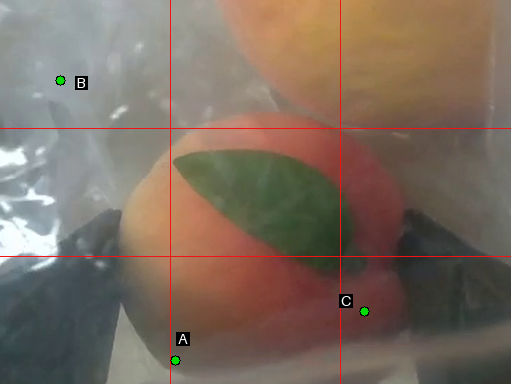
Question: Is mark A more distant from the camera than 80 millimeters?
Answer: yes

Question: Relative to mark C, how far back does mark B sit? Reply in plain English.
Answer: That's about 133 millimeters.

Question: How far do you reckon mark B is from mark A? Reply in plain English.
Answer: About 168 millimeters.

